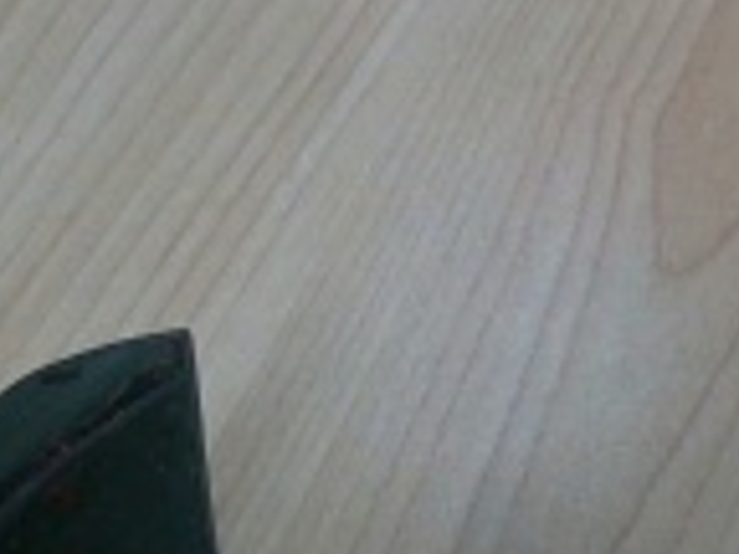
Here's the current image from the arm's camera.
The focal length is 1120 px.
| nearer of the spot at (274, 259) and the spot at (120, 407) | The spot at (120, 407). |
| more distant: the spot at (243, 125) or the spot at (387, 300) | The spot at (243, 125). |
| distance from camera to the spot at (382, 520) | 0.123 meters. |
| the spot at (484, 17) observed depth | 0.163 meters. |
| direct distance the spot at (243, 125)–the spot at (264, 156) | 0.007 meters. |
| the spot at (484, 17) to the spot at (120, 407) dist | 0.097 meters. |
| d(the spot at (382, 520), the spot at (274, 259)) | 0.040 meters. |
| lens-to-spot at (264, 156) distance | 0.159 meters. |
